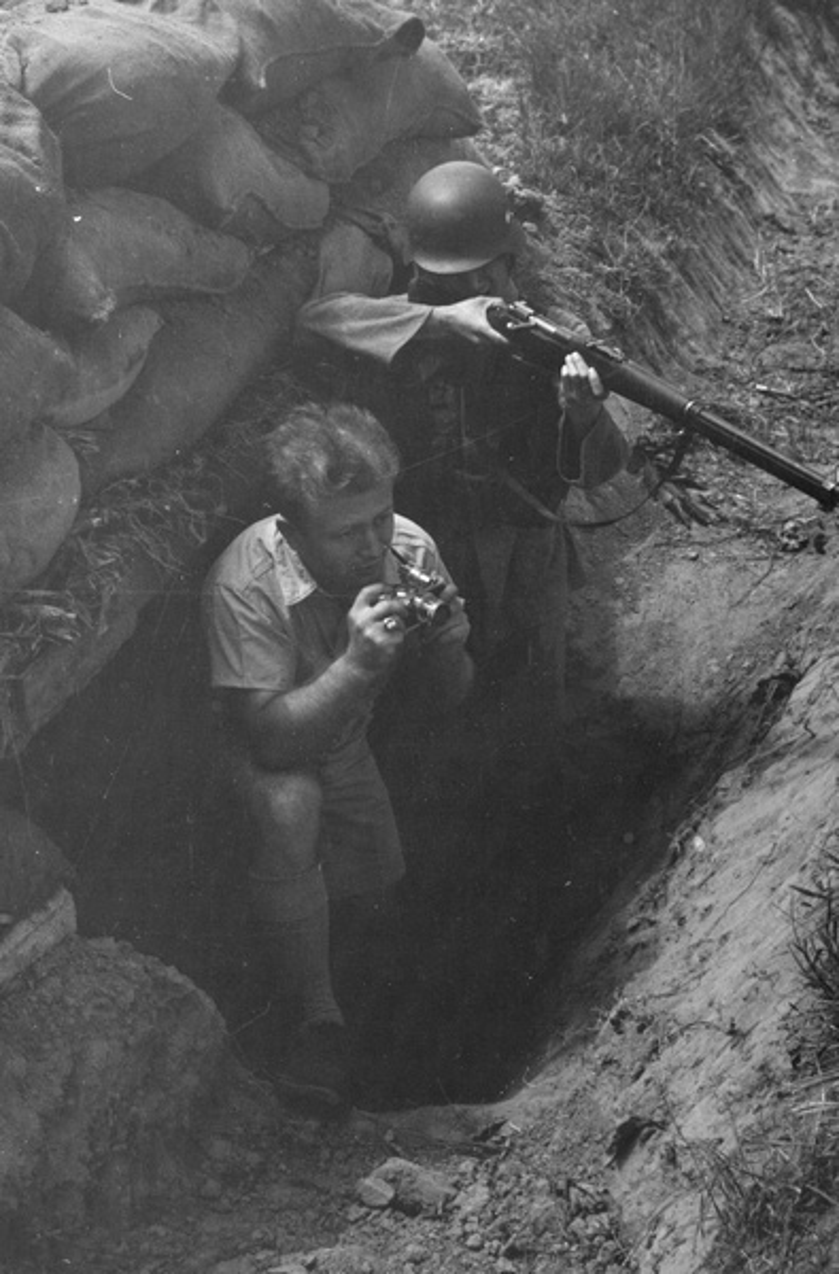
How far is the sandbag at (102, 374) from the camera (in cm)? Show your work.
Opposite edges: (126, 308), (74, 428)
Physical span ≈ 32.0 cm
Apparent span = √((126 - 74)² + (428 - 308)²) = 131 px
Focal length ≈ 1760 px
Depth = focal length × physical span / apparent span = 1760 × 32.0 / 131 = 429.9 cm
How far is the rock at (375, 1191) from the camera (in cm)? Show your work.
Opposite edges: (354, 1191), (396, 1191)
Physical span ≈ 9.3 cm
Apparent span = 396 - 354 = 42 px
Depth = focal length × physical span / apparent span = 1760 × 9.3 / 42 = 389.7 cm
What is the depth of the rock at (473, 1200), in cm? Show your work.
Opposite edges: (459, 1212), (491, 1191)
Physical span ≈ 8.2 cm
Apparent span = √((491 - 459)² + (1212 - 1191)²) = 38 px
Depth = focal length × physical span / apparent span = 1760 × 8.2 / 38 = 379.8 cm
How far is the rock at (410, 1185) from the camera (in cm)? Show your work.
Opposite edges: (366, 1178), (454, 1192)
Physical span ≈ 19.4 cm
Apparent span = √((454 - 366)² + (1192 - 1178)²) = 89 px
Depth = focal length × physical span / apparent span = 1760 × 19.4 / 89 = 383.6 cm
